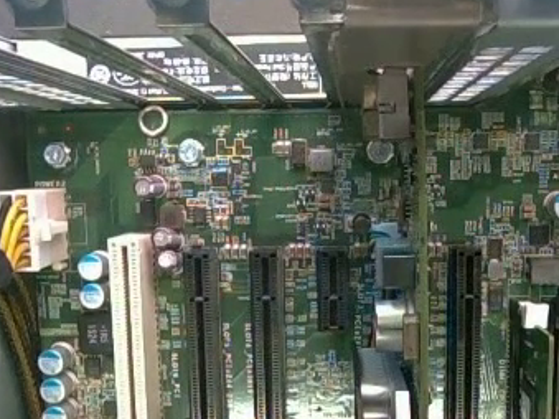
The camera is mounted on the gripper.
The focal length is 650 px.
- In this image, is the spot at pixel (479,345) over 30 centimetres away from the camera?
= No.
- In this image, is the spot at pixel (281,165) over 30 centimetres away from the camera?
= No.
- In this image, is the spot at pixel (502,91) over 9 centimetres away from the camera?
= Yes.
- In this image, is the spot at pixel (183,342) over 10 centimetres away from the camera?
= Yes.
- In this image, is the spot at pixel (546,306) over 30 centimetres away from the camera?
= No.
